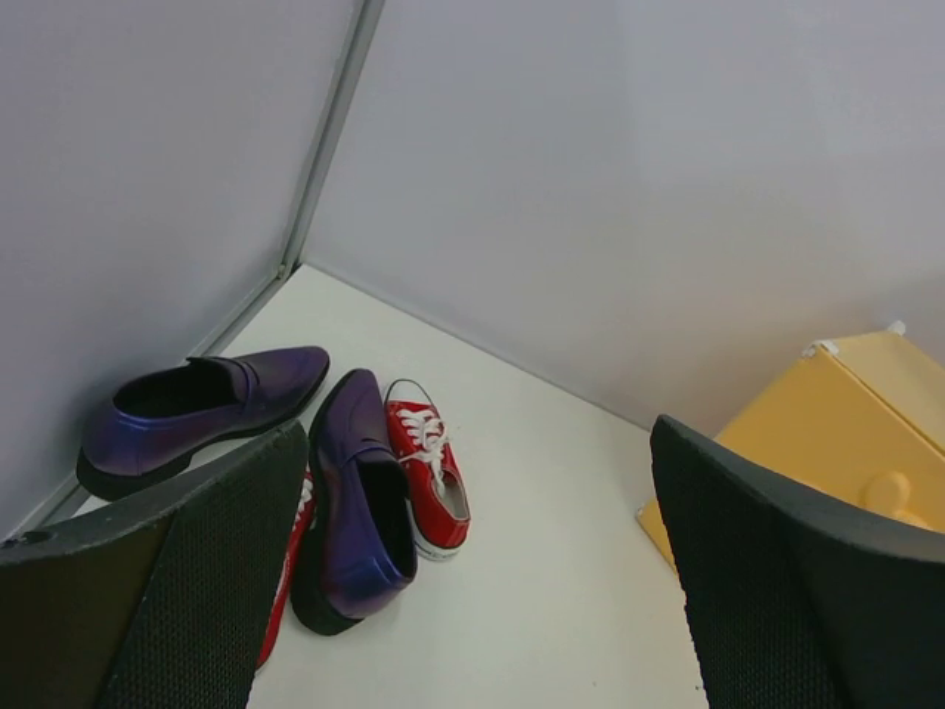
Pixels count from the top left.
Which is farther away in this picture, the dark purple loafer seen at (x=142, y=436) or the red sneaker seen at (x=437, y=508)?
=> the red sneaker
How wide is the dark purple loafer seen at (x=142, y=436) where the fingers would close on it?
=> about 83 millimeters
